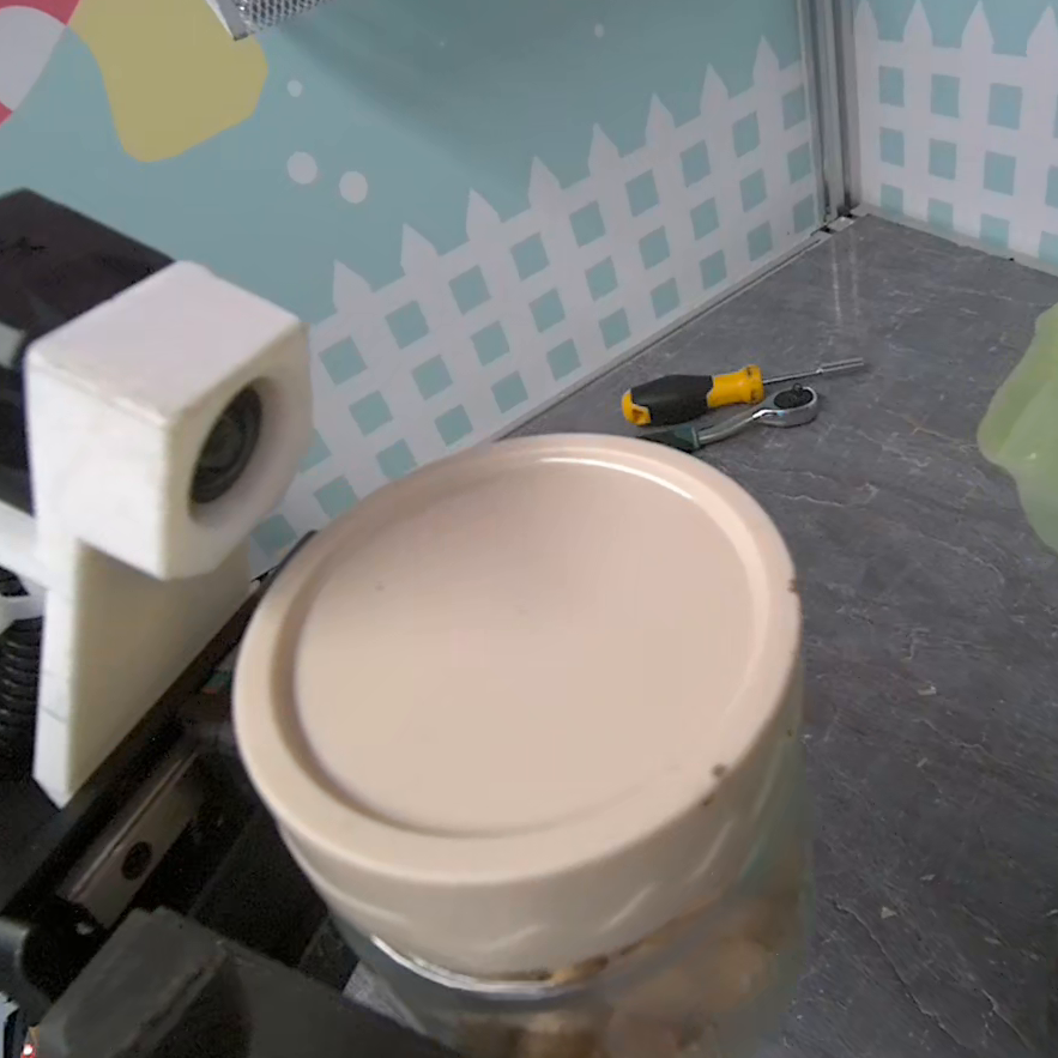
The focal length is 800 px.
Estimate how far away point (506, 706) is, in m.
0.11
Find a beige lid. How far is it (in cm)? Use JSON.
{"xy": [519, 667], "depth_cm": 11.2}
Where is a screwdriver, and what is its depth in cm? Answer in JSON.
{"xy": [671, 398], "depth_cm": 61.4}
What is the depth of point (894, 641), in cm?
44.9
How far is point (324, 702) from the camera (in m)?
0.11
